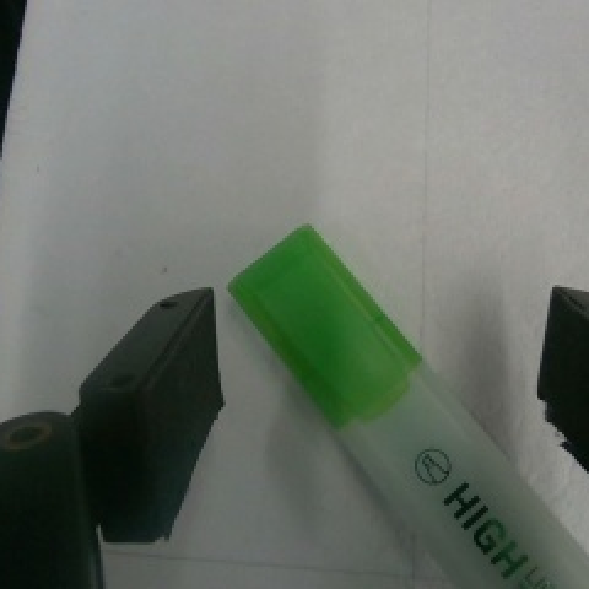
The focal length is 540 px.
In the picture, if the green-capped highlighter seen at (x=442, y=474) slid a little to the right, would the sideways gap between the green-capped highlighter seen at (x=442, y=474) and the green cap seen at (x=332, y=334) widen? yes
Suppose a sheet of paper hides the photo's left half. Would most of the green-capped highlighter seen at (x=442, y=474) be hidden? no
